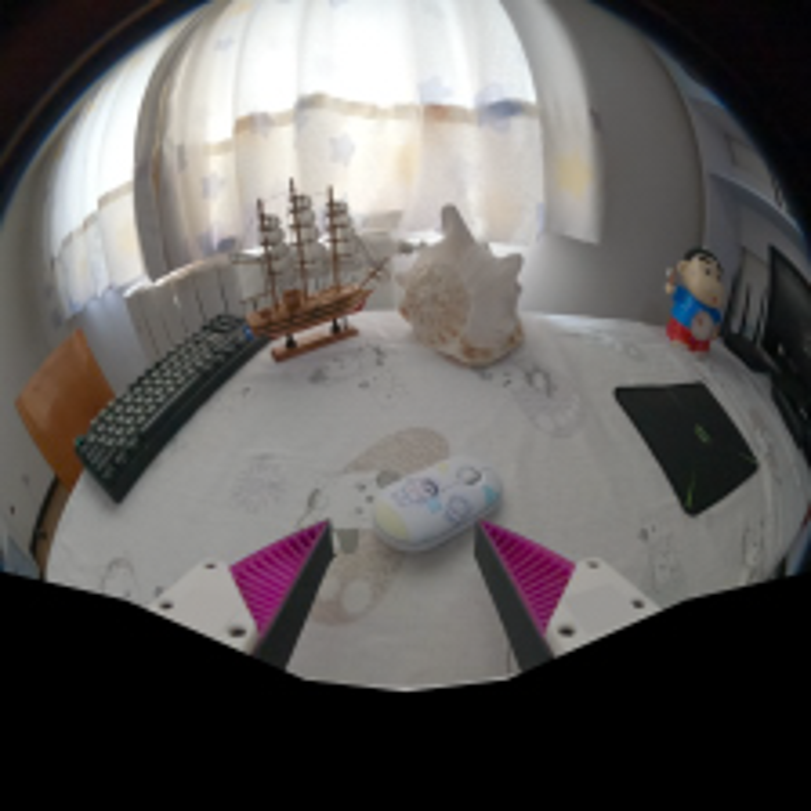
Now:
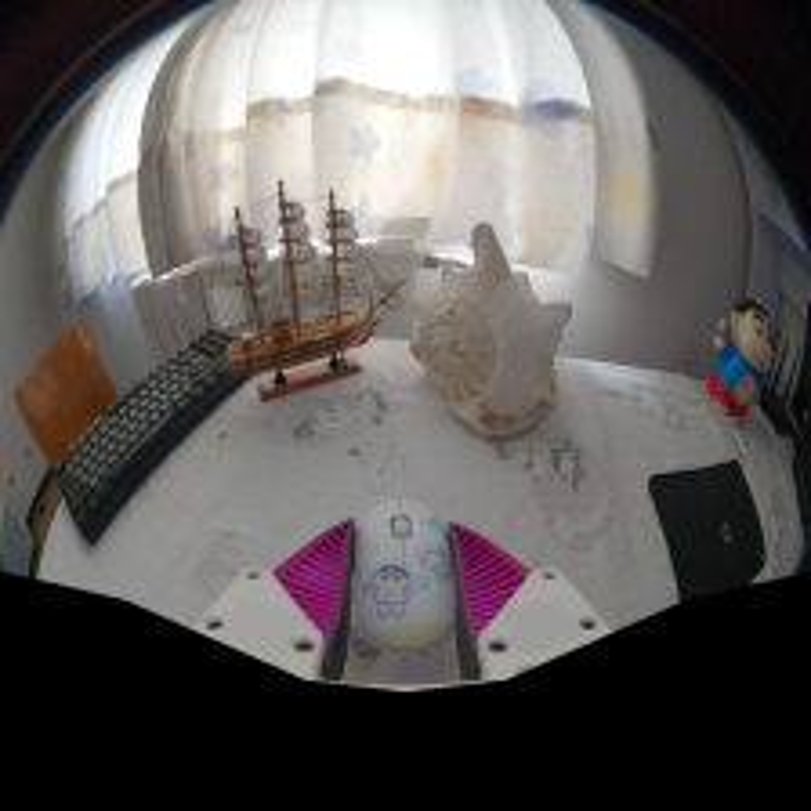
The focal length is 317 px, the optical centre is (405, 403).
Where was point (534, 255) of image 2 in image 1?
[493, 233]
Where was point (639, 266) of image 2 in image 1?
[589, 234]
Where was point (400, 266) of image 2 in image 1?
[382, 249]
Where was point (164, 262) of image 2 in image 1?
[163, 266]
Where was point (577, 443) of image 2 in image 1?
[545, 367]
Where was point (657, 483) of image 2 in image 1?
[621, 393]
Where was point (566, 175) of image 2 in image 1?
[516, 163]
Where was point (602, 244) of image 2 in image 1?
[554, 220]
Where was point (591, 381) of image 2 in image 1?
[553, 328]
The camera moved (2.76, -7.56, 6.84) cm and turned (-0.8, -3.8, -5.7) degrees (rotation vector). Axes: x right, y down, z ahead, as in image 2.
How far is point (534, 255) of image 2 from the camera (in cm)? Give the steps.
Match in image 1: (493, 233)
Lens distortion: too large to triangulate
Depth by eye ≈ 46.7 cm
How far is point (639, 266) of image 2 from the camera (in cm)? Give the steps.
Match in image 1: (589, 234)
Lens distortion: too large to triangulate
Depth by eye ≈ 44.6 cm
